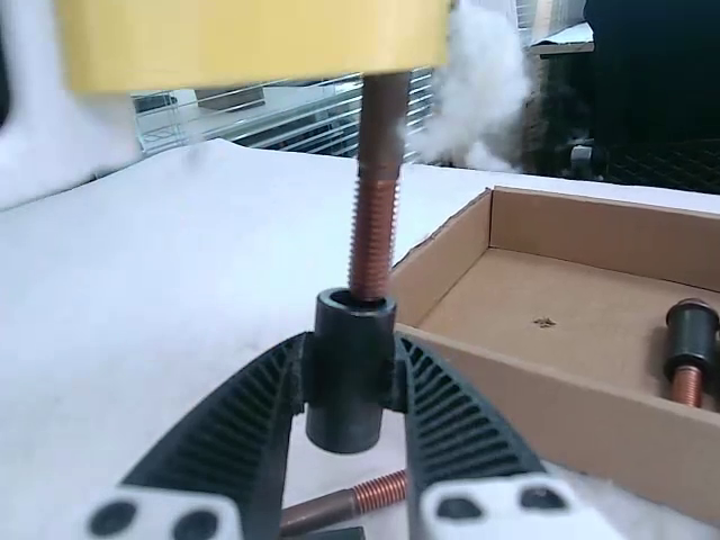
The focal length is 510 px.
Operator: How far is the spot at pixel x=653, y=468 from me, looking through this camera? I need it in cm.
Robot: The camera is 16.7 cm from the spot at pixel x=653, y=468.
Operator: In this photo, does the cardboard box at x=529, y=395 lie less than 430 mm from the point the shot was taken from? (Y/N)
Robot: Y
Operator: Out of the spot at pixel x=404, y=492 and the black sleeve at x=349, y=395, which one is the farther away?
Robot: I'd go with the spot at pixel x=404, y=492.
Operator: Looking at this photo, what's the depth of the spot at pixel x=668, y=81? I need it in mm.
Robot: Around 619 mm.
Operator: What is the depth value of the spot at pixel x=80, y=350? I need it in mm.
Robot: 299 mm or so.
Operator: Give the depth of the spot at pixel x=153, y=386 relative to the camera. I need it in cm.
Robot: Estimated at 26.0 cm.
